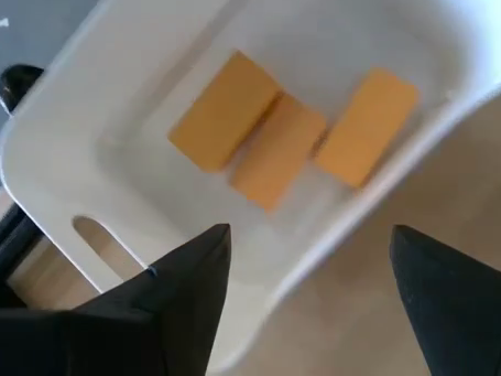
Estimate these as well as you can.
1. How far is the fingertip position from the white bin seen at <74, 122>? A rough figure will do.
145 mm
